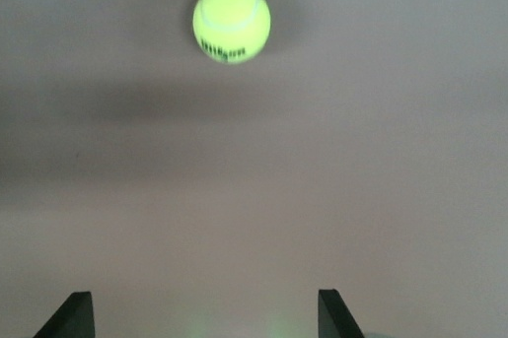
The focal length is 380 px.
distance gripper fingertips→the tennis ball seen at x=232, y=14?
Around 228 mm to the tennis ball seen at x=232, y=14.
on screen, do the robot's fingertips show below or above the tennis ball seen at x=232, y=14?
The robot's fingertips appear below the tennis ball seen at x=232, y=14 in the camera image.
